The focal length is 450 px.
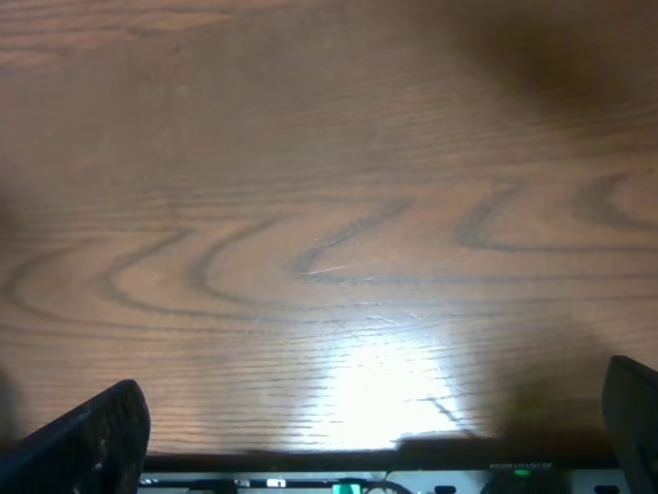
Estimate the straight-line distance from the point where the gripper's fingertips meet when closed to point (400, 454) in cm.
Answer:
29.9

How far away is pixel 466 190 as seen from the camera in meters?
0.34

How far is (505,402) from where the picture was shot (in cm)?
33.4

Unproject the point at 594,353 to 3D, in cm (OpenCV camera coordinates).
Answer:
(19.8, 7.9, 31.6)

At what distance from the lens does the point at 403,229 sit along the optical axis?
35.3 cm

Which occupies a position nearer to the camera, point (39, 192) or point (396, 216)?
point (396, 216)

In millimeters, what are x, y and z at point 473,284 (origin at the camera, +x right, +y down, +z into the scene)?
(113, 29, 339)

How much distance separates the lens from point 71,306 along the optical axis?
0.44 metres

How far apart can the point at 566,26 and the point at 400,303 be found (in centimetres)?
24.5

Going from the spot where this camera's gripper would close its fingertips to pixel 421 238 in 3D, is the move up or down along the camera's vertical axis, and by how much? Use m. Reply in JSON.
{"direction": "up", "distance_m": 0.042}

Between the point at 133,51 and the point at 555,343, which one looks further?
the point at 133,51

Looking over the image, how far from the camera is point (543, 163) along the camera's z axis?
32.4 cm

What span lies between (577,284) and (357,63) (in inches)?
9.63

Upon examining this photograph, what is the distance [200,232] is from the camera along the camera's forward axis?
0.40m

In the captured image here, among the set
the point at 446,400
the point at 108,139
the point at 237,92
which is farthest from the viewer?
the point at 108,139

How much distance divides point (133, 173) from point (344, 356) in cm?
25.2

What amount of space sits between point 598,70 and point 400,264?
0.21 meters

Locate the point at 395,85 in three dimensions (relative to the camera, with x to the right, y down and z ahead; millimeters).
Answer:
(54, -129, 353)

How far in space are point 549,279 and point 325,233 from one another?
0.585ft

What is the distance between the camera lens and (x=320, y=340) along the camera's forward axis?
37.3cm

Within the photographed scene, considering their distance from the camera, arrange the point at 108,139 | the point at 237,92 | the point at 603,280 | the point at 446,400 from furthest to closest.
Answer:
the point at 108,139
the point at 237,92
the point at 446,400
the point at 603,280

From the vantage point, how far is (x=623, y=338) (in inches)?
12.22

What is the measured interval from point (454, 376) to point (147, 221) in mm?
299

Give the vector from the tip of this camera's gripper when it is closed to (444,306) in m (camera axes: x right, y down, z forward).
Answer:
(0.085, 0.013, 0.251)

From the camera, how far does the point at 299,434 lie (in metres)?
0.38

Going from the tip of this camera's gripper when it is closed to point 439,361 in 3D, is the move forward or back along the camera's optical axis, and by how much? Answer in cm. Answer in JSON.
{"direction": "forward", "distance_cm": 25.3}

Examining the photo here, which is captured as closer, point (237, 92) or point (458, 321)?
point (458, 321)
